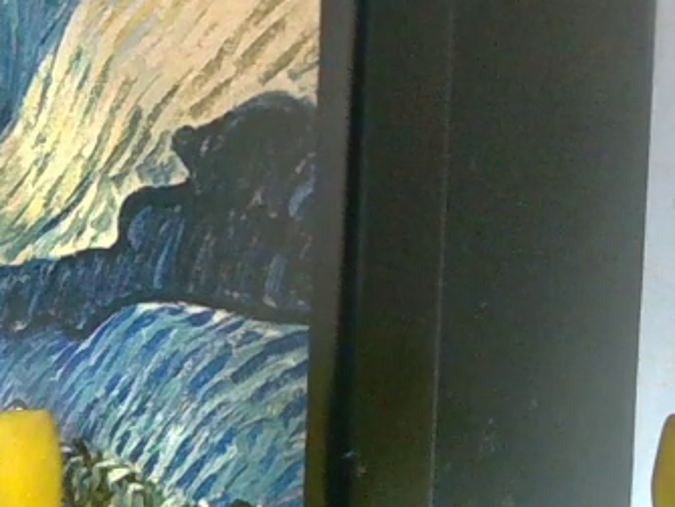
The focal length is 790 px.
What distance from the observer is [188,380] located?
8.9 centimetres

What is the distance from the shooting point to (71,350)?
10.1cm

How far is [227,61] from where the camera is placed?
0.081 meters

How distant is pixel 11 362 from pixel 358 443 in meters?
0.061

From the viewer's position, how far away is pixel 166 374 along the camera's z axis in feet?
0.298

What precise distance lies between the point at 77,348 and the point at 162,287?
0.058 ft

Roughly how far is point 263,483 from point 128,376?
0.89 inches

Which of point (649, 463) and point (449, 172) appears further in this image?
point (649, 463)

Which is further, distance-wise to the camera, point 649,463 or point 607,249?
point 649,463

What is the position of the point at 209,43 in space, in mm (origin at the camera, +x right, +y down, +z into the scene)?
(-14, -22, 83)

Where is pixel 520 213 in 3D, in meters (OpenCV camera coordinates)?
(0.021, -0.005, 0.091)

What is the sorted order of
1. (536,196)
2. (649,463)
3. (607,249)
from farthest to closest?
(649,463) > (607,249) > (536,196)

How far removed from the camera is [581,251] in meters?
0.109

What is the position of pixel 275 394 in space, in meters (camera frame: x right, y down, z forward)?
(-0.006, 0.014, 0.081)

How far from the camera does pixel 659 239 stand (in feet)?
0.439

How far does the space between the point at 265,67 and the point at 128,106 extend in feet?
0.069

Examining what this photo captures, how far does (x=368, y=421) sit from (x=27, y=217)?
0.058 meters

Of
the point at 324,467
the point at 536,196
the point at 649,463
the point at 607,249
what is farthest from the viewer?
the point at 649,463

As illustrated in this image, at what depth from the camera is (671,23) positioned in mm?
128

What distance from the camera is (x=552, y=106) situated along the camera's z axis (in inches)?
3.79

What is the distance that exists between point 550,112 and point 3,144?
0.237ft

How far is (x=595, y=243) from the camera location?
4.44 inches
